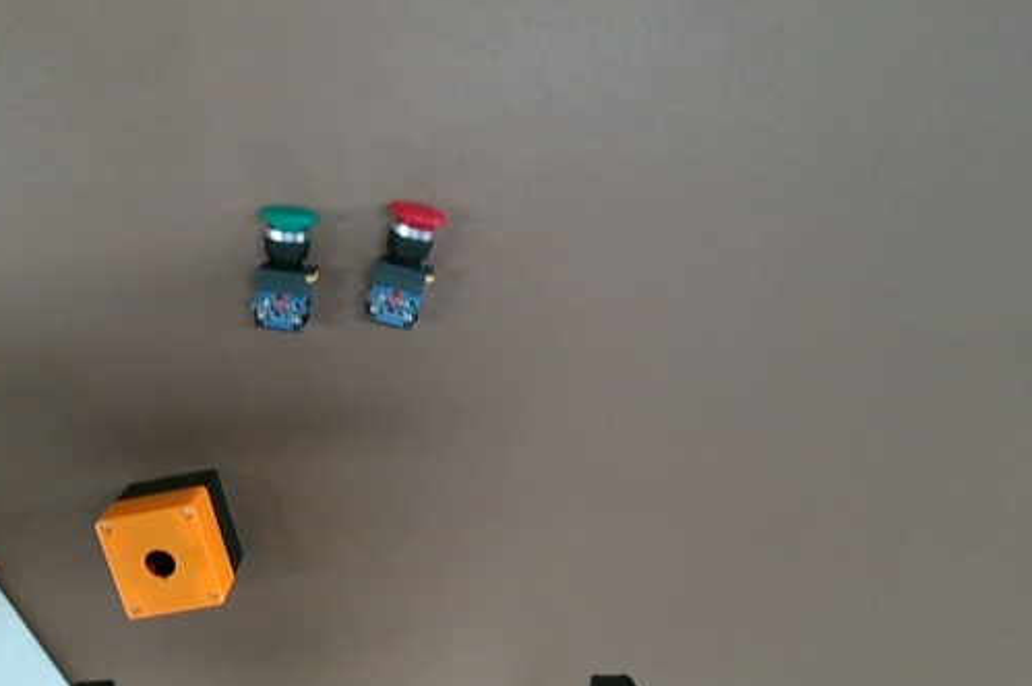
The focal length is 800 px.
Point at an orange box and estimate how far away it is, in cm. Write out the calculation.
Pixel: (166, 536)
Edge pixels: (150, 481), (188, 608)
Span in pixels = √((188 - 150)² + (608 - 481)²) = 133 px
True span ≈ 9.7 cm
Distance = focal length × true span / span in pixels = 800 × 9.7 / 133 = 58.3 cm
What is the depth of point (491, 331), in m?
0.557
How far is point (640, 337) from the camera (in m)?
0.555
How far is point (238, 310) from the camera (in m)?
0.556
